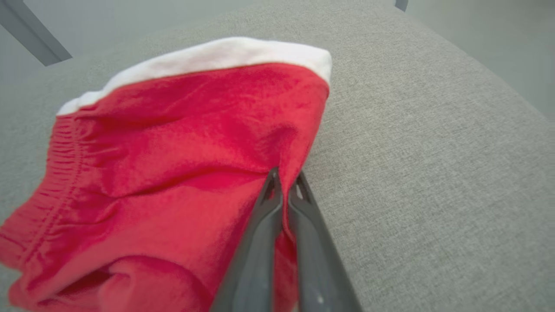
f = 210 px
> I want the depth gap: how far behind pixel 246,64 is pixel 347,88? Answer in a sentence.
Pixel 347,88 is 7.8 cm farther back.
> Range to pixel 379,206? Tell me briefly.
About 13.0 cm.
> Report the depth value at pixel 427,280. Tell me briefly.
10.9 cm from the camera.
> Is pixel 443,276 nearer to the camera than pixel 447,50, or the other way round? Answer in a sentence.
Pixel 443,276 is nearer.
